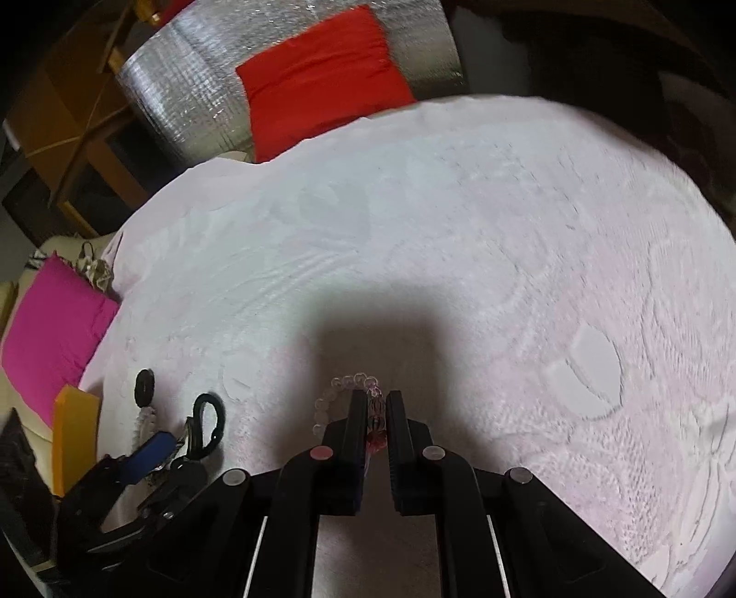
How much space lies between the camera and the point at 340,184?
27.4cm

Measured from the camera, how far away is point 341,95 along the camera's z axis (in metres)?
0.480

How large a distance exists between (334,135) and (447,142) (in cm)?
22.2

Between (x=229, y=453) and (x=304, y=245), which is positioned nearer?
(x=229, y=453)

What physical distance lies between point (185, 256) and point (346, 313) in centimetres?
32.9

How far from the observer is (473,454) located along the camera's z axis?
11.6cm

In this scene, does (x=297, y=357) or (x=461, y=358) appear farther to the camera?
(x=297, y=357)

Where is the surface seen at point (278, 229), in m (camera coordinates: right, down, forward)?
(-0.096, -0.097, 0.268)

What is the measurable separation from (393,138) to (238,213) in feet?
0.765

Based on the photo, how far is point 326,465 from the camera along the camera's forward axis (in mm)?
76

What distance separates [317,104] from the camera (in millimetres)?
492

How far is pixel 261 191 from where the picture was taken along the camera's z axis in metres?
0.358

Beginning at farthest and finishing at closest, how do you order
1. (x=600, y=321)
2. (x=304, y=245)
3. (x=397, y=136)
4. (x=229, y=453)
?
(x=397, y=136), (x=304, y=245), (x=229, y=453), (x=600, y=321)

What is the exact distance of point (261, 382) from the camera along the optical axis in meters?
0.173

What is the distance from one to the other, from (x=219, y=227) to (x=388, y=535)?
411 mm

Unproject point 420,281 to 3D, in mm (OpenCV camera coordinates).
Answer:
(30, -26, 172)

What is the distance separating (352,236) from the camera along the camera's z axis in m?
0.217

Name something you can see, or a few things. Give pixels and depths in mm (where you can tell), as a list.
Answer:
- magenta cloth (55,331)
- pale pink towel (460,229): 184 mm
